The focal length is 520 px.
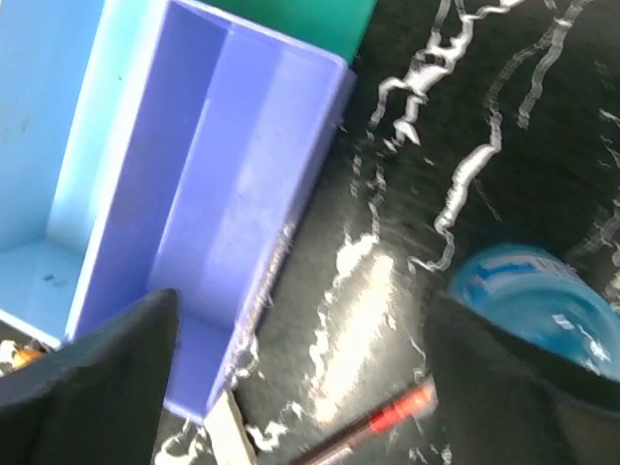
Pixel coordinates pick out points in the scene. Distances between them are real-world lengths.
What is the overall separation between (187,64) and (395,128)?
105 millimetres

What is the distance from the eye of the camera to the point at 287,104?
0.269m

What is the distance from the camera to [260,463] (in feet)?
1.039

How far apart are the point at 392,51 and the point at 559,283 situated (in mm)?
135

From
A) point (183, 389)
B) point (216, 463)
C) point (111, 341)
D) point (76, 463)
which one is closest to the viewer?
point (76, 463)

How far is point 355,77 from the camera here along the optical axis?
0.260m

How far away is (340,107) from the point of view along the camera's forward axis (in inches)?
9.82

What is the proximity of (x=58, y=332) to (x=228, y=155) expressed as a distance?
0.404 feet

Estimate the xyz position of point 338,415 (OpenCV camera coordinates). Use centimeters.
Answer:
(1.6, 10.5, 29.9)

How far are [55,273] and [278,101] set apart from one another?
0.510 feet

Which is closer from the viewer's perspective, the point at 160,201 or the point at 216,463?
the point at 160,201

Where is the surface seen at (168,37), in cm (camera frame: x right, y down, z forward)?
(-5.8, -8.0, 21.3)

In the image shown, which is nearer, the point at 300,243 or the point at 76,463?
the point at 76,463

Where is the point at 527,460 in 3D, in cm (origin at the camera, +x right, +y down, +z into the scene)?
(3.2, 3.3, 7.6)

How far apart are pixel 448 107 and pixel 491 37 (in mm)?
37

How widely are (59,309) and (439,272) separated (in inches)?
7.71

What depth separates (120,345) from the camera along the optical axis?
0.331 feet

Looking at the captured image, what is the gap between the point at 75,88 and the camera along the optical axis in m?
0.288

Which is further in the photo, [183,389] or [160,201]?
[160,201]

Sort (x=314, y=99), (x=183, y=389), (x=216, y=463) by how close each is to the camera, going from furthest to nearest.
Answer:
(x=216, y=463)
(x=314, y=99)
(x=183, y=389)

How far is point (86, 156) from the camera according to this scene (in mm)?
301

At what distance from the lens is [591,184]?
0.811ft

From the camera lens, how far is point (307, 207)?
28.1cm
